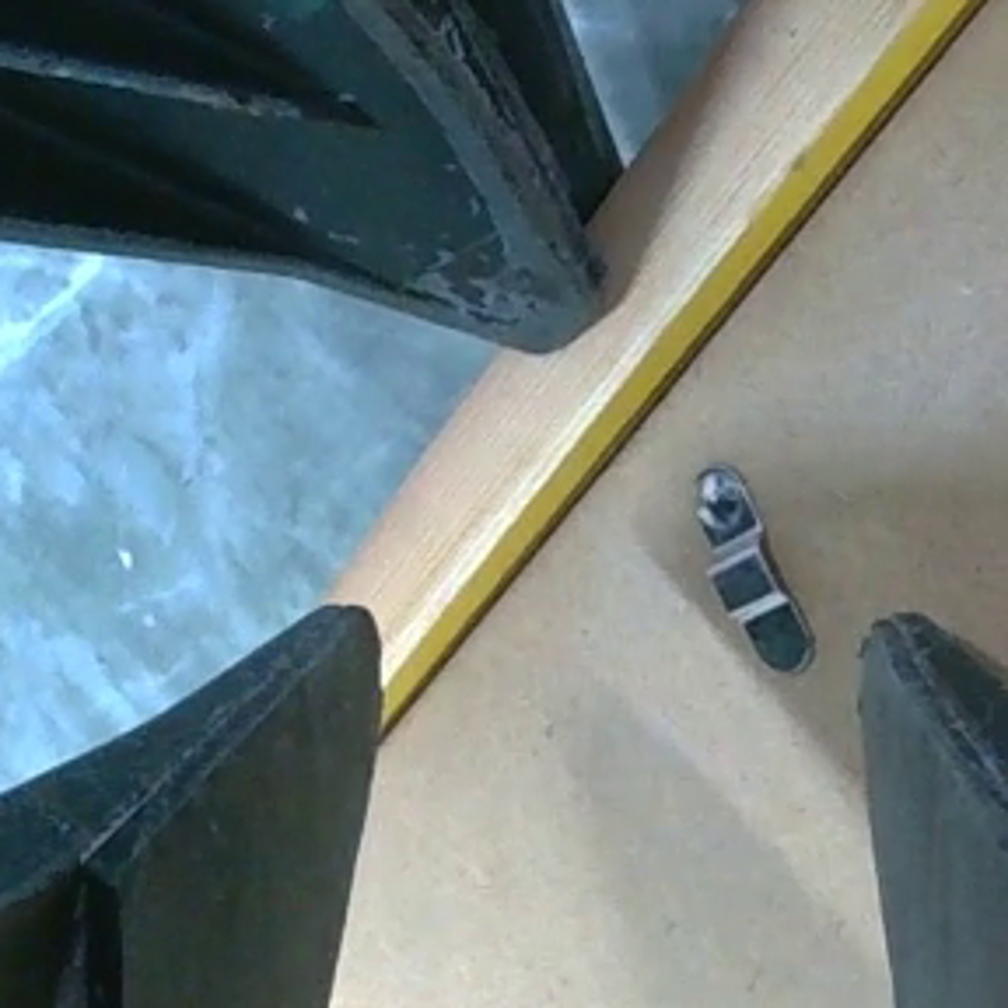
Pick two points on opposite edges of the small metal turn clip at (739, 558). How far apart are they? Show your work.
True size: about 2.3 cm
Endpoints: (704, 474), (786, 671)
Apparent size = sqrt((786 - 704)^2 + (671 - 474)^2) = 213 px
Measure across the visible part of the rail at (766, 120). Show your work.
True size: about 1.6 cm
Endpoints: (710, 74), (837, 178)
Apparent size = sqrt((837 - 710)^2 + (178 - 74)^2) = 164 px
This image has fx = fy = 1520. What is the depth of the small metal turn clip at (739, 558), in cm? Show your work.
Distance = focal length * true size / apparent size = 1520 * 2.3 / 213 = 16.4 cm
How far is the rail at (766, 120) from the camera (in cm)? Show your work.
Distance = focal length * true size / apparent size = 1520 * 1.6 / 164 = 14.8 cm
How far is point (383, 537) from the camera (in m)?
0.186
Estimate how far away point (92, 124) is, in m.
0.138
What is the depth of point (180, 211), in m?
0.144
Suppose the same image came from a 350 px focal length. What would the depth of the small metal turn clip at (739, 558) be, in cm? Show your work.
Distance = focal length * true size / apparent size = 350 * 2.3 / 213 = 3.8 cm
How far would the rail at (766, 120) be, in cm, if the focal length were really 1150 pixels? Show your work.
Distance = focal length * true size / apparent size = 1150 * 1.6 / 164 = 11.2 cm
